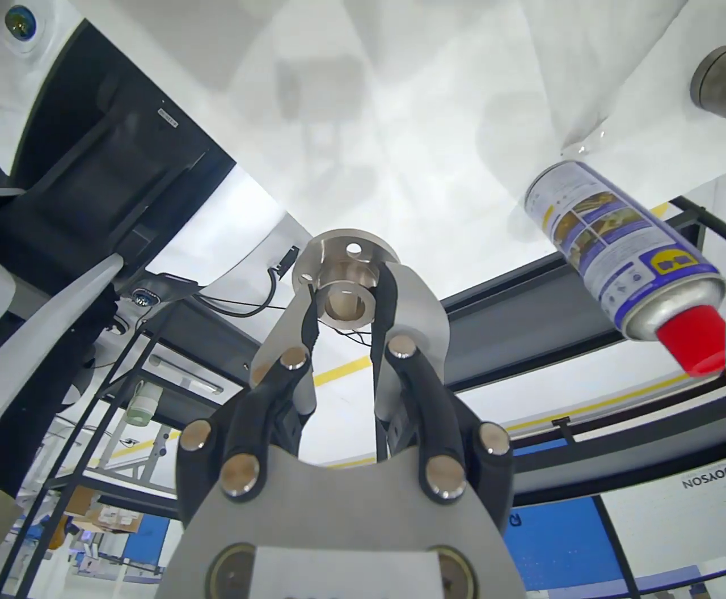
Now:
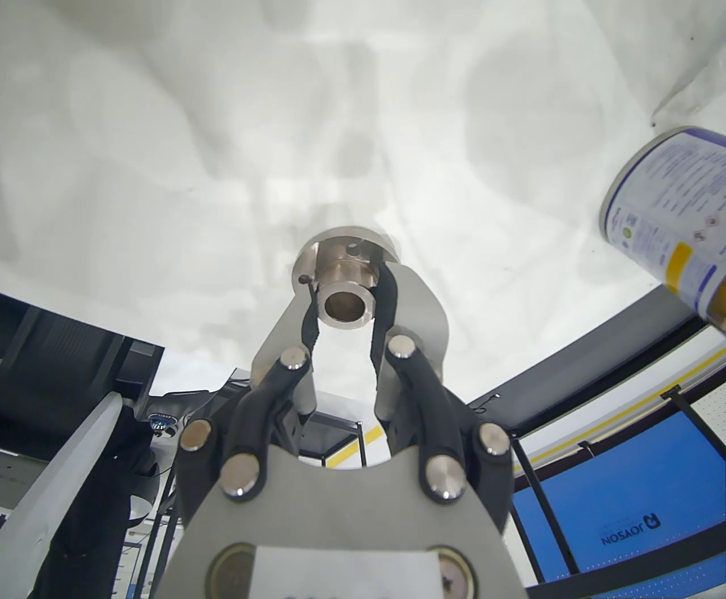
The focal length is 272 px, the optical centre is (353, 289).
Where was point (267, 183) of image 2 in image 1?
[385, 114]
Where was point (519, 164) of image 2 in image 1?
[497, 151]
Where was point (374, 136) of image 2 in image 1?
[441, 113]
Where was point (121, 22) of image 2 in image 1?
[364, 16]
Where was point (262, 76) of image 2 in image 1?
[408, 67]
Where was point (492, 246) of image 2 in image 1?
[472, 191]
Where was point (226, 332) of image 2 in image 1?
[312, 193]
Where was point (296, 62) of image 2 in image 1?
[424, 68]
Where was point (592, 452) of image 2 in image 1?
hidden
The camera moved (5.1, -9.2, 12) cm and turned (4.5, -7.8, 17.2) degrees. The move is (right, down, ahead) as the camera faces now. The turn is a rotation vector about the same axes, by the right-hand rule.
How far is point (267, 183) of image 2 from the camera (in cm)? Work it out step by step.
Same point in image 1: (385, 114)
Lens distortion: small
With the camera's turn undone = (385, 114) rotated by (-4.5, 7.8, -17.2) degrees = (372, 134)
Disparity in x = 372 - 267 = 105 px
Pixels from centre = 372 - 353 = 19 px
Depth = (focal length × move right - pixels from centre × move ahead) / disparity = (272 × 5.1 - 19 × 12) / 105 = (1387.2 - 228) / 105 = 1159.2 / 105 = 11.0 cm
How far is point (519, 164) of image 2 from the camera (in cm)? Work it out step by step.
Same point in image 1: (497, 151)
Lens distortion: too large to triangulate
Depth by eye ≈ 11.2 cm
